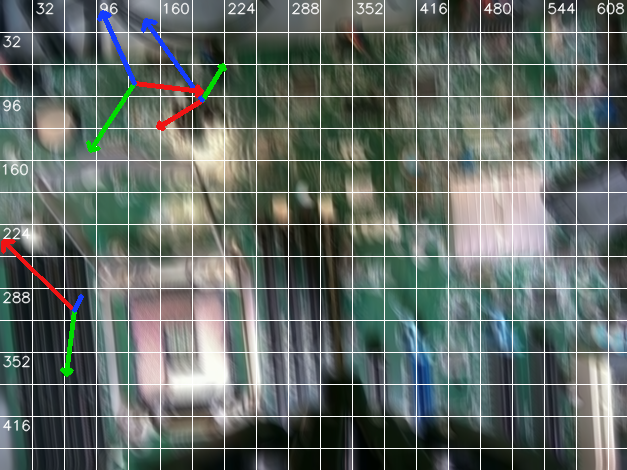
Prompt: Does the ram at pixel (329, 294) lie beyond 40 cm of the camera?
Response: No.

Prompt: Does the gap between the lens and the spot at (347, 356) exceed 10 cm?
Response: Yes.

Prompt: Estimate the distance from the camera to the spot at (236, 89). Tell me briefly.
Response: Approximately 19.0 cm.

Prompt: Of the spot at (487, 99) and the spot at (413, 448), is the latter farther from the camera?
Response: No.

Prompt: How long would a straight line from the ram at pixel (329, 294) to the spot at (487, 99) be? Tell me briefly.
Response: roughly 12.4 cm

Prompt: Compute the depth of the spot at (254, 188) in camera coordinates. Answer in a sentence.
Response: That's 19.2 cm.

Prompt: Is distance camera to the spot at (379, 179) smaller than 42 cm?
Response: Yes.

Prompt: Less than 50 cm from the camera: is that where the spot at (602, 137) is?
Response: Yes.

